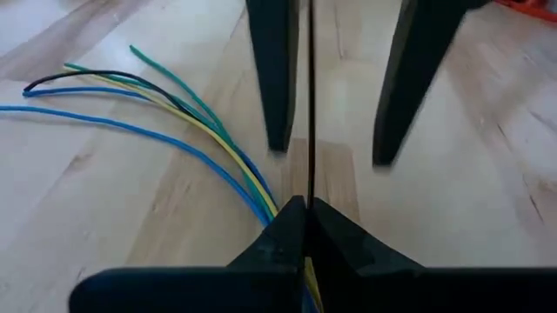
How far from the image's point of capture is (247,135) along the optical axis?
16.4 cm

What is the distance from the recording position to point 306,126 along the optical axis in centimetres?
17.4

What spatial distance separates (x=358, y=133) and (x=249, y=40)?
0.135 metres

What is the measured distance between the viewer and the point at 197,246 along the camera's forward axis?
0.117m

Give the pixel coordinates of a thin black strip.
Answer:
(311,104)

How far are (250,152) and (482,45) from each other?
28.5cm

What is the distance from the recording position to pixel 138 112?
168 mm

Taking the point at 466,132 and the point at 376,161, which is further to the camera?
the point at 466,132

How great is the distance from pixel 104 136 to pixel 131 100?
0.033 m

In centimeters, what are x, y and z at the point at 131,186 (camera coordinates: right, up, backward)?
(-7.1, -1.3, -13.3)

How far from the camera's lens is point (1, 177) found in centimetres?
12.9

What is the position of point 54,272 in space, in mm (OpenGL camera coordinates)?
(-85, -42, -104)

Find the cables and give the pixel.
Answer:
(176, 112)

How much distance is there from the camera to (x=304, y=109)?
0.605ft

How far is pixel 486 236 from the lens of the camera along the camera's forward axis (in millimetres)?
134

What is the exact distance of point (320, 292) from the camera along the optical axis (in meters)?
0.085

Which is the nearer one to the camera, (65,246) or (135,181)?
(65,246)

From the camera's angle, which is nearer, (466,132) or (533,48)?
(466,132)

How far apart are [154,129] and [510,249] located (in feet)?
0.626
